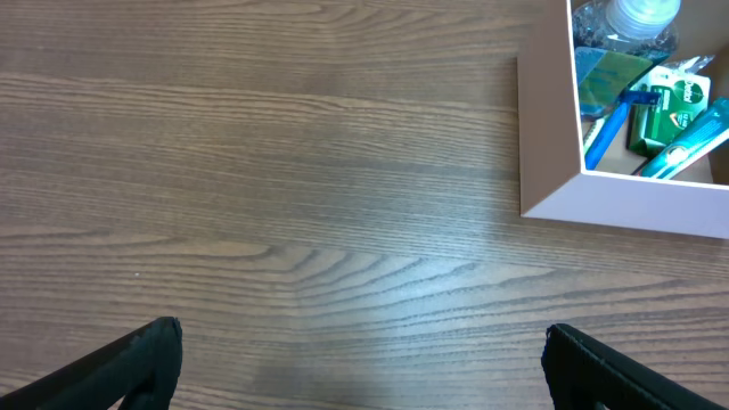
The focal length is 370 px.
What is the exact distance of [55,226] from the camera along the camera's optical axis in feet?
1.11

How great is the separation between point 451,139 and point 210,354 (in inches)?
11.43

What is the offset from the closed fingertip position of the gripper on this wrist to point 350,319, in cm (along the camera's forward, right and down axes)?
(21.5, -1.2, 6.2)

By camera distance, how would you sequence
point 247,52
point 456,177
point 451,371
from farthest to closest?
point 247,52 > point 456,177 > point 451,371

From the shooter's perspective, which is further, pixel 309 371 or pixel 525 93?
pixel 525 93

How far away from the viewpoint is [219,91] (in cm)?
38.4

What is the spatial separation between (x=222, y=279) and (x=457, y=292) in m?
0.20

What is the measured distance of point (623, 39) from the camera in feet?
0.88

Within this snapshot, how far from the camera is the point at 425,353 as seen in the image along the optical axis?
0.989 feet

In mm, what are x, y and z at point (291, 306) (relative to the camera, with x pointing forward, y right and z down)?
(314, -63, 86)

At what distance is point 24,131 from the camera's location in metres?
0.37

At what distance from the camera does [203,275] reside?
1.058ft

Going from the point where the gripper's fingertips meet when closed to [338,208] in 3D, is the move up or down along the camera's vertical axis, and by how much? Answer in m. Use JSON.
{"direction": "up", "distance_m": 0.031}

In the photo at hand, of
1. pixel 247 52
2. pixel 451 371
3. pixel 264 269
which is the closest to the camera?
pixel 451 371

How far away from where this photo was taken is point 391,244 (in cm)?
33.1

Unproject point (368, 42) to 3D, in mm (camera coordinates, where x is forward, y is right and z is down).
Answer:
(404, 3, -178)

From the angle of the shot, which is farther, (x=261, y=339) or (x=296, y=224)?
(x=296, y=224)

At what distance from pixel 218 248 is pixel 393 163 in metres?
0.18

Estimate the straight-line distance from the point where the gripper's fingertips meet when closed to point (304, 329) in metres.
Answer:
0.23

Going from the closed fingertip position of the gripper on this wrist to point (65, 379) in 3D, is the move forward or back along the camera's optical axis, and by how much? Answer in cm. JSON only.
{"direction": "back", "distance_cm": 3.3}

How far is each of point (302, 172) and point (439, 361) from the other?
8.11 inches

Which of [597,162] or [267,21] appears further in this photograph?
[267,21]

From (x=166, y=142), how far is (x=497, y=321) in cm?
35.0

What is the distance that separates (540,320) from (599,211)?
104mm

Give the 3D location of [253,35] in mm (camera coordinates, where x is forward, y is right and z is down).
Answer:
(408, -124, -188)

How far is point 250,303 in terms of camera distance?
0.32 meters

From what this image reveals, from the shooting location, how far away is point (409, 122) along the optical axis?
371mm
